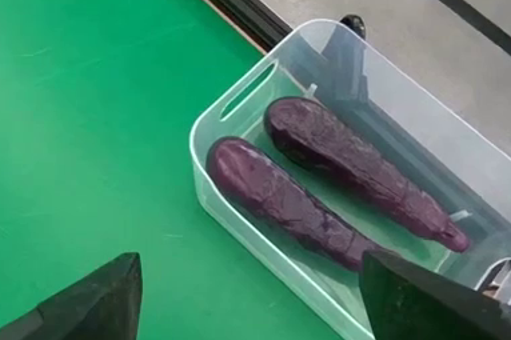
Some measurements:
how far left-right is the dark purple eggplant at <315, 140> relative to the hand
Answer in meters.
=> right 0.066 meters
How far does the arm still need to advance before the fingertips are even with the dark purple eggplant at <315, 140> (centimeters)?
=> roughly 19.7 centimeters
